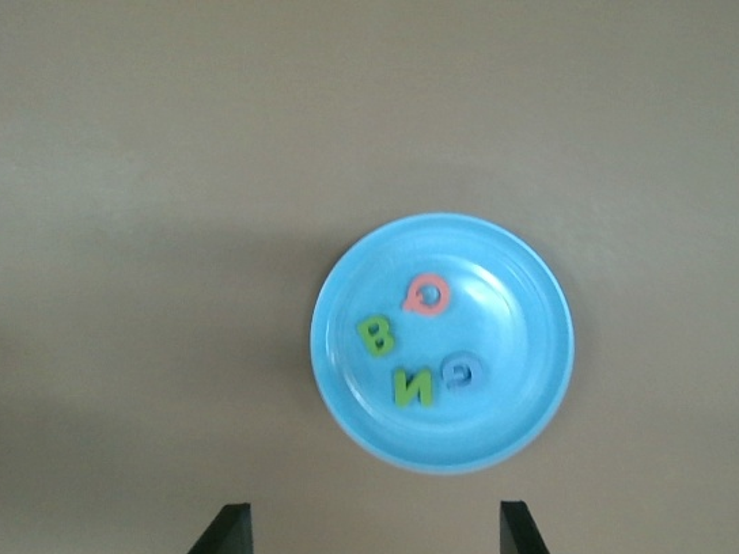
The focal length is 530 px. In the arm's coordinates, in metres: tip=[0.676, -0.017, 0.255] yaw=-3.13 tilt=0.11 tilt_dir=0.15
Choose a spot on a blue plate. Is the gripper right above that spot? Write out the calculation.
Blue plate: at (443, 340)
Spot straight below the gripper: (427, 361)
Offset right in the picture ≈ 0.013 m
Offset up in the picture ≈ 0.017 m
Picture right, in the arm's axes = (cos(yaw), sin(yaw)) = (cos(-3.13), sin(-3.13)) = (-1.000, -0.012)
Picture up, in the arm's axes = (-sin(yaw), cos(yaw)) = (0.012, -1.000)
Move = offset right × picture right + offset up × picture up = 0.013 × (-1.000, -0.012) + 0.017 × (0.012, -1.000) = (-0.013, -0.017) m
Goal = tip + move = (0.676, -0.017) + (-0.013, -0.017) = (0.663, -0.034) m
Distance to move = √((-0.013)² + (-0.017)²) = 0.021 m
Lined up (within 0.02 m)? 0.021 ≥ 0.02, so no
